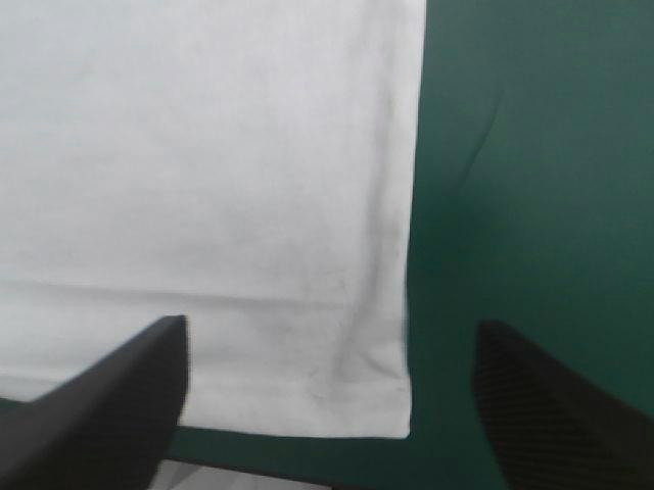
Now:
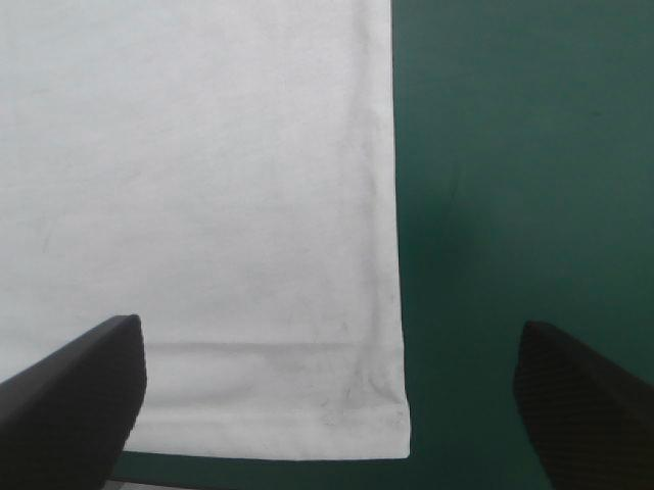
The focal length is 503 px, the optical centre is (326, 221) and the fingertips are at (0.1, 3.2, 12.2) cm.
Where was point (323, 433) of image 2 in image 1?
[310, 406]
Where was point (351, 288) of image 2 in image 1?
[351, 237]
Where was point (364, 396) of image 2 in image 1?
[358, 367]
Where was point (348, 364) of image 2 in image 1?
[343, 329]
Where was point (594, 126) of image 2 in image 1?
out of view
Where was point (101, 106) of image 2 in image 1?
out of view
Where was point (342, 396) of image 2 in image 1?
[334, 365]
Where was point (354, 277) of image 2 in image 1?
[356, 223]
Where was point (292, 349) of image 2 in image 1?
[279, 307]
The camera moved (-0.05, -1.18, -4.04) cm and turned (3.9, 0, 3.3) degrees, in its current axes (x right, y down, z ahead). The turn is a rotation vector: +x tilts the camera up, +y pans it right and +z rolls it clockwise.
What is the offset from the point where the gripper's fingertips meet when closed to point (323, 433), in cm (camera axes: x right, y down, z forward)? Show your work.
Match in image 1: (310, 406)
Lens distortion: small
Corrected for the turn = (310, 406) rotated by (-3.9, 0, -3.3) degrees = (322, 447)
Disparity in y = 447 − 433 = 14 px
Pixels from centre = 447 − 221 = 226 px
Depth = (focal length × move down − pixels from centre × move ahead) / disparity = (503 × (-1.18) − 226 × (-4.04)) / 14 = (-593.54 − (-913.04)) / 14 = 319.5 / 14 = 22.8 cm
Right of the camera = (x − centre x) × depth / focal length = (323 − 326) × 22.8 / 503 = -0.1 cm
Down from the camera = (y − centre y) × depth / focal length = (433 − 221) × 22.8 / 503 = 9.6 cm
Offset = (right, down, depth) − fingertips = (-0.1, 9.6, 22.8) − (0.1, 3.2, 12.2) = (-0.2, 6.4, 10.6) cm
Would closing now pinch that exact spot? no
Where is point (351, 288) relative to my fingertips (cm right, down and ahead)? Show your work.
Match in image 1: (351, 237)
Lens distortion: small
Corrected for the turn = (351, 237) rotated by (-3.9, 0, -3.3) degrees = (353, 270)
Disparity in y = 270 − 288 = -18 px
Pixels from centre = 270 − 221 = 49 px
Depth = (focal length × move down − pixels from centre × move ahead) / disparity = (503 × (-1.18) − 49 × (-4.04)) / (-18) = (-593.54 − (-197.96)) / (-18) = -395.58 / (-18) = 22.0 cm
Right of the camera = (x − centre x) × depth / focal length = (351 − 326) × 22.0 / 503 = 1.1 cm
Down from the camera = (y − centre y) × depth / focal length = (288 − 221) × 22.0 / 503 = 2.9 cm
Offset = (right, down, depth) − fingertips = (1.1, 2.9, 22.0) − (0.1, 3.2, 12.2) = (1.0, -0.3, 9.8) cm
Would closing now pinch that exact spot? no
